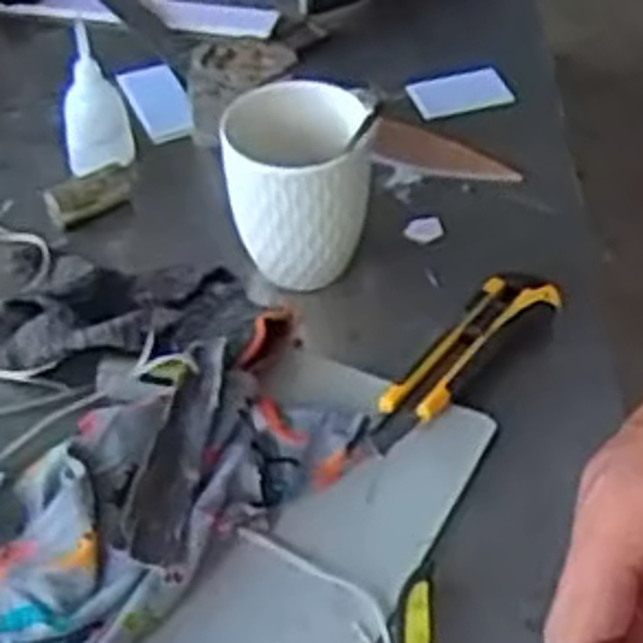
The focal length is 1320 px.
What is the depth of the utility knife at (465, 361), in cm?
71.8
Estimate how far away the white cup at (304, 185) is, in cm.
75.4
